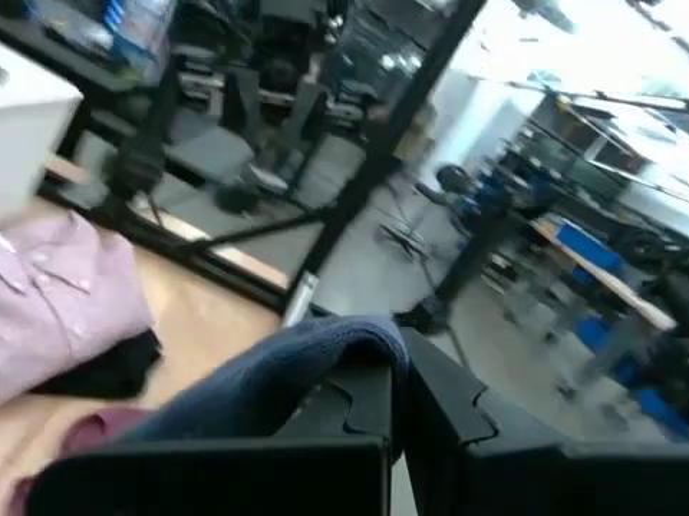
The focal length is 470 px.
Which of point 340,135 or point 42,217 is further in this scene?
point 42,217

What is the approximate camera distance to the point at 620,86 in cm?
451.8

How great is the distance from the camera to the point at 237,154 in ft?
4.855

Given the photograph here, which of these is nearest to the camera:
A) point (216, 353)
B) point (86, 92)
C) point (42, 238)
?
point (42, 238)

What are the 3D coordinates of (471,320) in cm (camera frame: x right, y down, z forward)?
(125.6, 61.8, 458.7)

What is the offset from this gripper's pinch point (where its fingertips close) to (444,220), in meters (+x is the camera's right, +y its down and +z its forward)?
(1.242, -0.497, 5.736)

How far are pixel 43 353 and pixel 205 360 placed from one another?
24.0cm

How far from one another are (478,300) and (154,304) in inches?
191.26

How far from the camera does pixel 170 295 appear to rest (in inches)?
30.19

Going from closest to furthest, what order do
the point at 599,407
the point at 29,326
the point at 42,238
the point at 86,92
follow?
1. the point at 29,326
2. the point at 42,238
3. the point at 86,92
4. the point at 599,407

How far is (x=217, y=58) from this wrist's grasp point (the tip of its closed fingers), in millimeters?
391

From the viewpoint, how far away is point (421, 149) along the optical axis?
18.728ft

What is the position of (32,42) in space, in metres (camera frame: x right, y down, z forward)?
(-0.698, -0.483, 1.036)

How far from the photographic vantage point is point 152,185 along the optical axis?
833mm

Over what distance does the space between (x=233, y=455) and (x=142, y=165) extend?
0.860 m

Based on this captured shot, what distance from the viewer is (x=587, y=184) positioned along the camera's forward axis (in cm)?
535.2

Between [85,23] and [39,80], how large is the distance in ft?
2.329

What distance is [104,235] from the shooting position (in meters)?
0.810

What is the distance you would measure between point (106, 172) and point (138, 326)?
1.134 feet

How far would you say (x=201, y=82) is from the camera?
0.422 meters

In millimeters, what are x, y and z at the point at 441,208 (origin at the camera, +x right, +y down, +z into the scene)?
(1206, -616, 5796)

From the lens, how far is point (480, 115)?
5.452 metres

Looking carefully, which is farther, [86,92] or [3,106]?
[86,92]

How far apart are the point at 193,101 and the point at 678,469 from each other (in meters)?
0.468

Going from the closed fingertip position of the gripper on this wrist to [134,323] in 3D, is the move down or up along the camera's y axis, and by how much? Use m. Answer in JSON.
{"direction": "down", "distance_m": 0.064}

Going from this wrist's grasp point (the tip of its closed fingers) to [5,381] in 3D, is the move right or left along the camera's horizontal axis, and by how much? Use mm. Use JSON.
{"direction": "left", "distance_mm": 339}
